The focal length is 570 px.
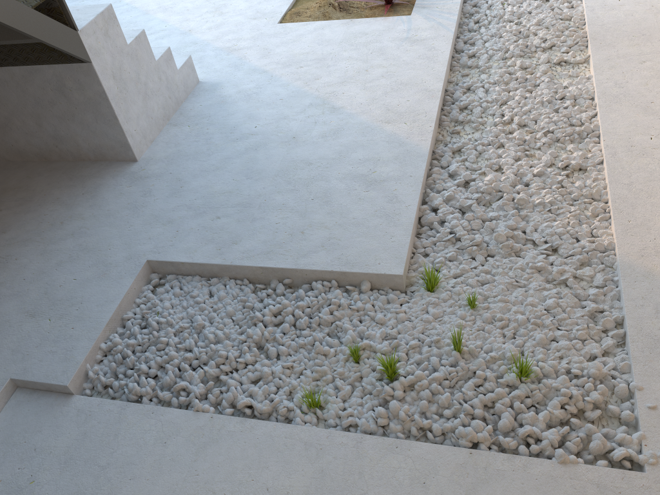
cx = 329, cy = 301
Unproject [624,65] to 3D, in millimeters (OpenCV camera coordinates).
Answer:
(1691, -1356, 3271)

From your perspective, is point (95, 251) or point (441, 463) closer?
point (441, 463)

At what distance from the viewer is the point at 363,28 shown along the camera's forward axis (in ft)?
13.2

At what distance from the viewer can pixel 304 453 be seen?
75.1 inches

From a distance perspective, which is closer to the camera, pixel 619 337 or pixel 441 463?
pixel 441 463

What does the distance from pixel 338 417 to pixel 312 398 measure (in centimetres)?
11

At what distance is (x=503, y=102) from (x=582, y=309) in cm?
163

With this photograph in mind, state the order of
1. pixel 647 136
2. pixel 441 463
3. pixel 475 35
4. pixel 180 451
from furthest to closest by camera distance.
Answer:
pixel 475 35
pixel 647 136
pixel 180 451
pixel 441 463

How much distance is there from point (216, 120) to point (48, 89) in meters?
0.91

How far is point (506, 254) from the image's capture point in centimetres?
242

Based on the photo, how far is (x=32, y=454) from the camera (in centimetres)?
207

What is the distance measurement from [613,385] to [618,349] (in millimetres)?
160

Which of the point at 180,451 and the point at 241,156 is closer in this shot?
the point at 180,451

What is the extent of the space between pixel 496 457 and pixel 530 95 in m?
2.27

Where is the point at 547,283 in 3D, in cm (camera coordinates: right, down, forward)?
(89, -7, 232)

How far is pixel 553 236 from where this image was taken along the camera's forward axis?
2.44 meters

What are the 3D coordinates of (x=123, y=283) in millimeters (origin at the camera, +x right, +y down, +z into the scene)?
(-925, -78, 2547)

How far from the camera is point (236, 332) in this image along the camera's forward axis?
2.35m

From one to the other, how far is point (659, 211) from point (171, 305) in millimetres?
2147

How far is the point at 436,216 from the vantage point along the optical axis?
8.56 ft

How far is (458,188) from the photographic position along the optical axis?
2753 mm

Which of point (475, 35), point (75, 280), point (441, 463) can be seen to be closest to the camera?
point (441, 463)

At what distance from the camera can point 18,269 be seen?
274 centimetres
